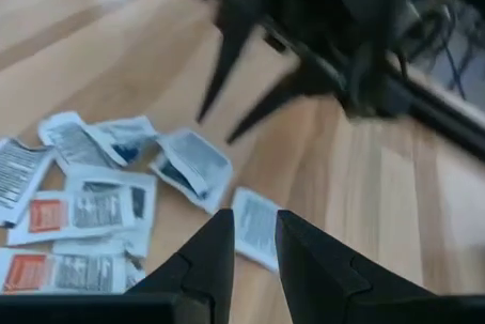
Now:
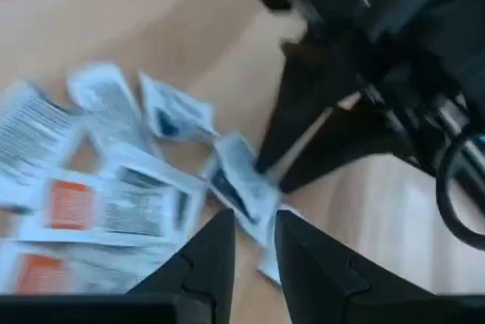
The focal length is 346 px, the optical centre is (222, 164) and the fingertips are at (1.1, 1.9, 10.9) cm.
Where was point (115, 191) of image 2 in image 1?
[82, 199]
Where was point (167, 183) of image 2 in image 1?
[121, 184]
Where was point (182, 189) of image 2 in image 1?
[136, 186]
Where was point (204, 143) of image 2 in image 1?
[153, 147]
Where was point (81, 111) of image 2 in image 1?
[46, 148]
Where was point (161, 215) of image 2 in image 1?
[121, 208]
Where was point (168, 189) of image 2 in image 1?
[123, 188]
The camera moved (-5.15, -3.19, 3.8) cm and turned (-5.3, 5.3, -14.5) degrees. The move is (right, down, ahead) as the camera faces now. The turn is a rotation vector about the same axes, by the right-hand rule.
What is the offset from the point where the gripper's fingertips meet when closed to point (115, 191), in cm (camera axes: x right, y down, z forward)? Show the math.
Same point in image 1: (82, 199)
Lens distortion: small
Without the rotation = (82, 199) rotated by (5.3, -5.3, 14.5) degrees = (43, 126)
Shift in x = 43 - 115 = -72 px
Pixels from centre = 43 - 222 = -179 px
Depth = (focal length · move right - pixels from centre · move ahead) / shift = (346 · (-5.15) - (-179) · 3.8) / (-72) = (-1781.9 - (-680.2)) / (-72) = -1101.7 / (-72) = 15.3 cm
Right of the camera = (x - centre x) · depth / focal length = (115 - 222) · 15.3 / 346 = -4.7 cm
Down from the camera = (y - centre y) · depth / focal length = (191 - 164) · 15.3 / 346 = 1.2 cm
From the fingertips = (right, down, depth) - fingertips = (-4.7, 1.2, 15.3) - (1.1, 1.9, 10.9) = (-5.8, -0.7, 4.4) cm
Between the fingers? no
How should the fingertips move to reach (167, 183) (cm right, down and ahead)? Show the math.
Same point in image 1: (121, 184)
Lens distortion: small
Without the rotation = (121, 184) rotated by (5.3, -5.3, 14.5) degrees = (87, 121)
Shift in x = 87 - 167 = -80 px
Pixels from centre = 87 - 222 = -135 px
Depth = (focal length · move right - pixels from centre · move ahead) / shift = (346 · (-5.15) - (-135) · 3.8) / (-80) = (-1781.9 - (-513)) / (-80) = -1268.9 / (-80) = 15.9 cm
Right of the camera = (x - centre x) · depth / focal length = (167 - 222) · 15.9 / 346 = -2.5 cm
Down from the camera = (y - centre y) · depth / focal length = (183 - 164) · 15.9 / 346 = 0.9 cm
From the fingertips = (right, down, depth) - fingertips = (-2.5, 0.9, 15.9) - (1.1, 1.9, 10.9) = (-3.6, -1.0, 5.0) cm
Between the fingers? no
